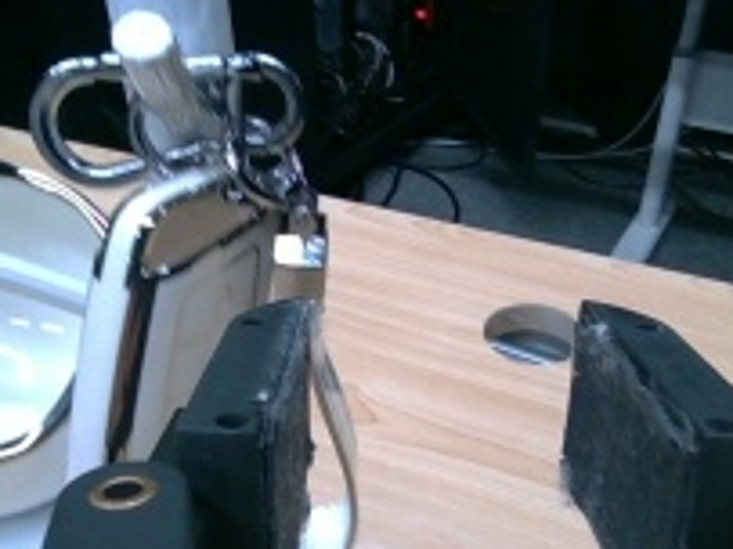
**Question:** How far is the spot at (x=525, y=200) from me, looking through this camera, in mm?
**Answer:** 1889 millimeters.

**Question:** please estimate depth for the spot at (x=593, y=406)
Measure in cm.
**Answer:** 9.5 centimeters.

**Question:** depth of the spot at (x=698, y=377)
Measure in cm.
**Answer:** 8.2 centimeters.

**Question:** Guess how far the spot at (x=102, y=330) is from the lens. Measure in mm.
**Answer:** 123 millimeters.

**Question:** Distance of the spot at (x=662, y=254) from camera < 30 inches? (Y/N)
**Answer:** N.

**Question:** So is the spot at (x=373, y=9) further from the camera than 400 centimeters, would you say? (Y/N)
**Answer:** N.

